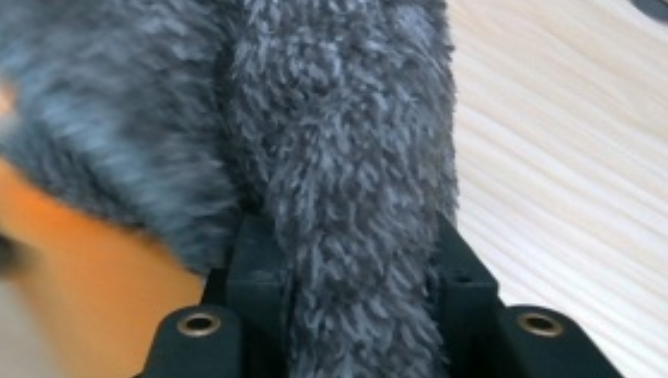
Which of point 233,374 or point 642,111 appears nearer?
point 233,374

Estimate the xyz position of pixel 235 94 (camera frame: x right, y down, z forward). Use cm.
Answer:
(-1.8, -1.7, 9.2)

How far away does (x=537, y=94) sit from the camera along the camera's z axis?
0.27 m

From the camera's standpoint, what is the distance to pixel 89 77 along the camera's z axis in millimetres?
92

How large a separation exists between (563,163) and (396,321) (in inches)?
8.17

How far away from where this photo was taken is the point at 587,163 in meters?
0.26

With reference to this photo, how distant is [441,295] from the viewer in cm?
7.8

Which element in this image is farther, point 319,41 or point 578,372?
point 319,41

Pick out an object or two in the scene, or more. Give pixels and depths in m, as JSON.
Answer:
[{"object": "grey fuzzy cloth", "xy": [326, 101], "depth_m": 0.086}]

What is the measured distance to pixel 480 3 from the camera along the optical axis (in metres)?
0.30

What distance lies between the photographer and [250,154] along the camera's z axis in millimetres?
93

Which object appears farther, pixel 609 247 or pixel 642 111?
pixel 642 111

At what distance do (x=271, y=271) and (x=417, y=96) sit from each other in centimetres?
3.6

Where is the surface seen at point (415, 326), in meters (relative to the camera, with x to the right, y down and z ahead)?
(0.011, 0.020, 0.074)

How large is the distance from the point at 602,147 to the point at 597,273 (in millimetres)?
67

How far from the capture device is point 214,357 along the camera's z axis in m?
0.06

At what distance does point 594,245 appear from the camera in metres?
0.23

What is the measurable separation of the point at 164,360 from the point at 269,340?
0.058ft
